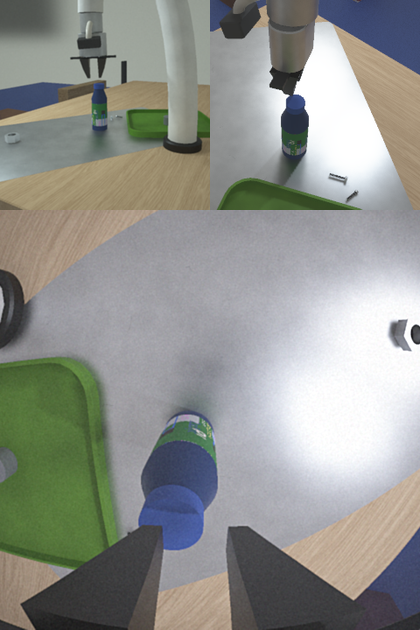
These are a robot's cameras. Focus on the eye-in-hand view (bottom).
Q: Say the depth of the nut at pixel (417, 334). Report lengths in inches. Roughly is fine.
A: Maybe 8in.
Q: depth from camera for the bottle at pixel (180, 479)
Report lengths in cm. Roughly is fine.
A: Estimated at 13cm.
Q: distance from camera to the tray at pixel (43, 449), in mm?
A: The tray at pixel (43, 449) sits about 245mm away.
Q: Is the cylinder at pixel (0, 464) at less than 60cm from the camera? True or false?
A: True
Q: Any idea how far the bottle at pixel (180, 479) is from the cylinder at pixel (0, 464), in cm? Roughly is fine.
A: Somewhere around 22cm.
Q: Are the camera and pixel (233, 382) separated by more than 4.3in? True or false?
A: True
